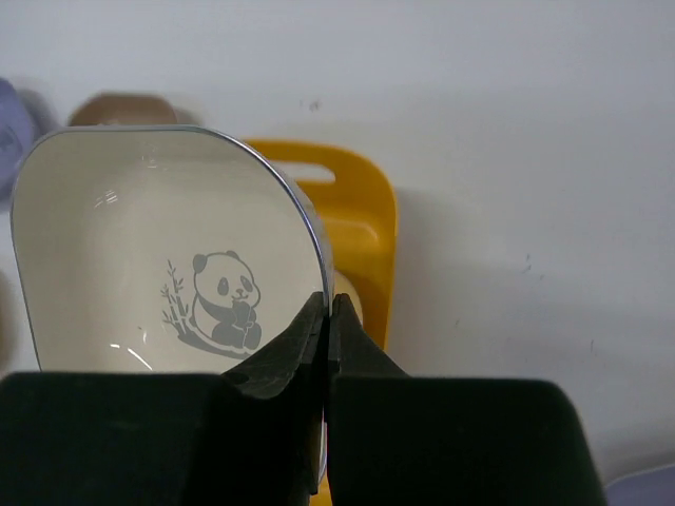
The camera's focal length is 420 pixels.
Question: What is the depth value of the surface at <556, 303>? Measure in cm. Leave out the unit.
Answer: 37.4

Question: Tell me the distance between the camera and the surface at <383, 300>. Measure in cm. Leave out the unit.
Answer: 38.7

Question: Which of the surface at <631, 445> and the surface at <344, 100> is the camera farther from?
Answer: surface at <344, 100>

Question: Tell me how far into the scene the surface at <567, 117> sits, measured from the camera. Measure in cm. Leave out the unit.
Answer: 40.4

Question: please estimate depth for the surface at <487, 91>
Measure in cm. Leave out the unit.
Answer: 42.4

